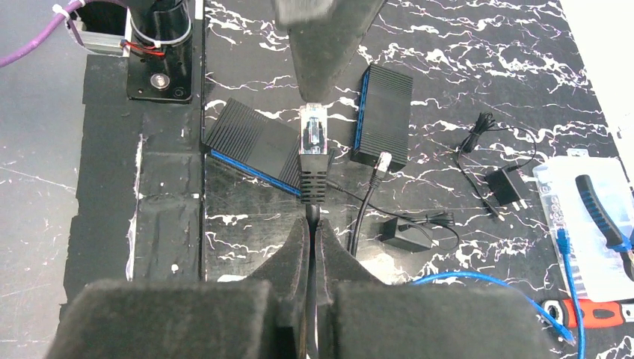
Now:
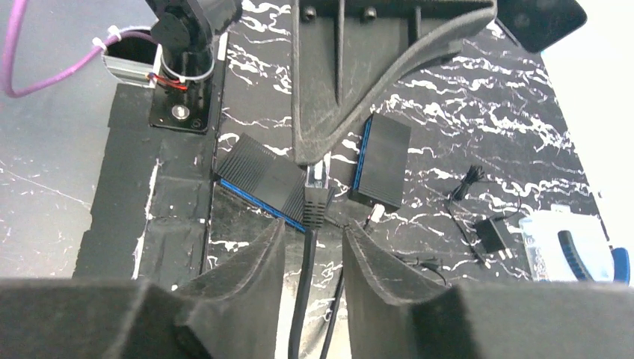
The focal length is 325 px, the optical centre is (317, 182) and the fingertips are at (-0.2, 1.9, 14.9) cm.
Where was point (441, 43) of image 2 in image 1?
out of view
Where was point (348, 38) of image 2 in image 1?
out of view
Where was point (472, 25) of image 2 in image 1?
out of view
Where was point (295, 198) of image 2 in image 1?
[292, 164]
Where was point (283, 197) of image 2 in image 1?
[280, 164]
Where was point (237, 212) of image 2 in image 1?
[232, 183]
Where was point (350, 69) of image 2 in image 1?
out of view
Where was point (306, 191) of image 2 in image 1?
[303, 159]
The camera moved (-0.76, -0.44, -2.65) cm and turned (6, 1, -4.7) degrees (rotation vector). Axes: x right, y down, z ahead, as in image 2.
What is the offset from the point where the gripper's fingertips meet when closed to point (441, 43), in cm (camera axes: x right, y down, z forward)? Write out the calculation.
Match in image 1: out of view, so can't triangulate
Depth ≈ 16.7 cm
Right of the camera = (x − centre x) × depth ÷ focal length = (441 − 317) × 16.7 ÷ 325 = 6.4 cm
Down from the camera = (y − centre y) × depth ÷ focal length = (43 − 182) × 16.7 ÷ 325 = -7.1 cm
Offset = (right, down, depth) − fingertips = (6.4, -7.1, 16.7) − (-0.2, 1.9, 14.9) = (6.6, -9.0, 1.8) cm
Would closing now pinch that exact spot? no
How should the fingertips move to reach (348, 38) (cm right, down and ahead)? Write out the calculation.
Match in image 1: out of view, so can't triangulate
Depth ≈ 16.0 cm
Right of the camera = (x − centre x) × depth ÷ focal length = (348 − 317) × 16.0 ÷ 325 = 1.5 cm
Down from the camera = (y − centre y) × depth ÷ focal length = (38 − 182) × 16.0 ÷ 325 = -7.1 cm
Offset = (right, down, depth) − fingertips = (1.5, -7.1, 16.0) − (-0.2, 1.9, 14.9) = (1.7, -9.0, 1.1) cm
Would closing now pinch that exact spot? no
